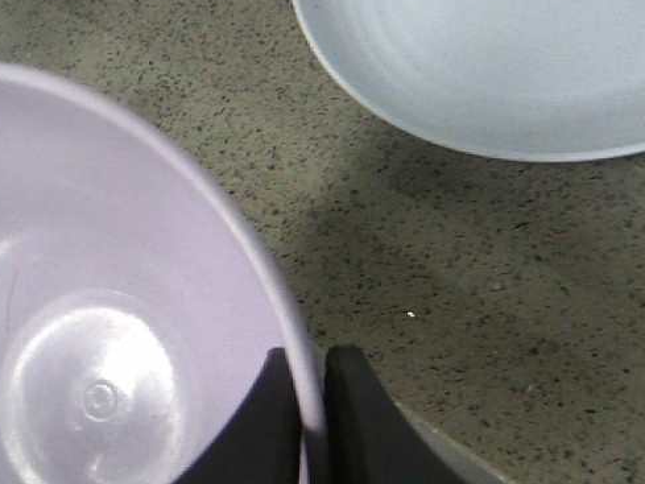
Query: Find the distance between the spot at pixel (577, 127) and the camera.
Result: 23.3 cm.
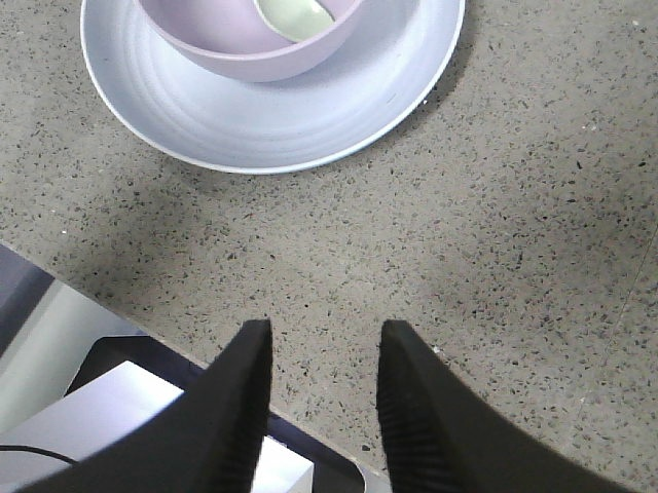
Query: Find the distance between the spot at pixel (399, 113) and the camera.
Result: 27.0 cm.
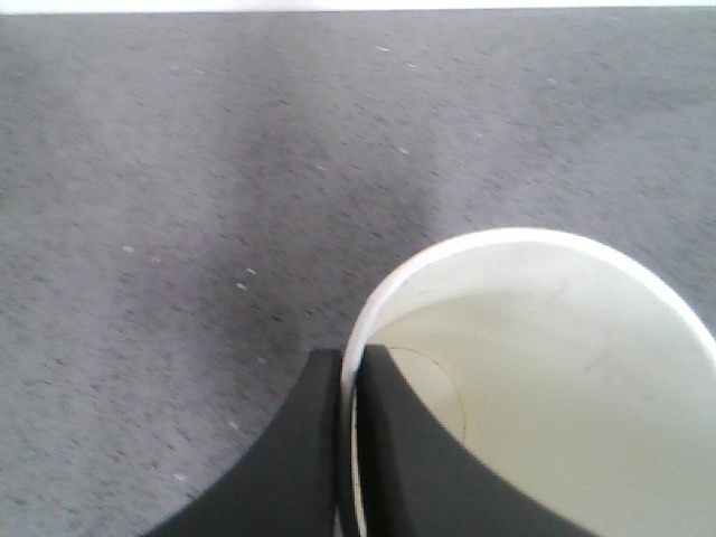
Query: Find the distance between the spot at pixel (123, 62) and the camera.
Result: 38.0 cm.
